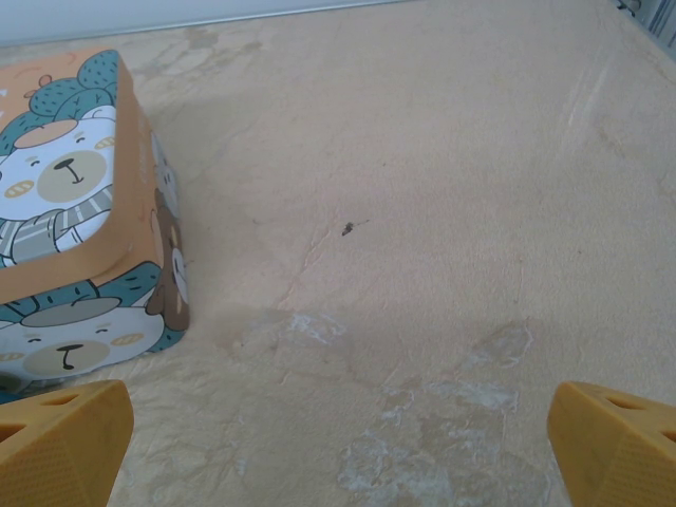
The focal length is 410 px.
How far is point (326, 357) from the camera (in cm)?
16.5
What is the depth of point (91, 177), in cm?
13.2
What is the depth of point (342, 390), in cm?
15.6
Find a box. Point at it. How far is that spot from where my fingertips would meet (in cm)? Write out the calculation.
Where the fingertips would meet: pixel (344, 409), depth ≈ 9.4 cm
Box: pixel (95, 289), depth ≈ 13.4 cm
Ahead = object depth − fingertip depth = 13.4 − 9.4 = 4.0 cm
Right of the fingertips ≈ -8.1 cm
Down from the fingertips ≈ -2.3 cm
Total distance = √(ahead² + right² + down²) = √(4.0² + (-8.1)² + (-2.3)²) = 9.3 cm
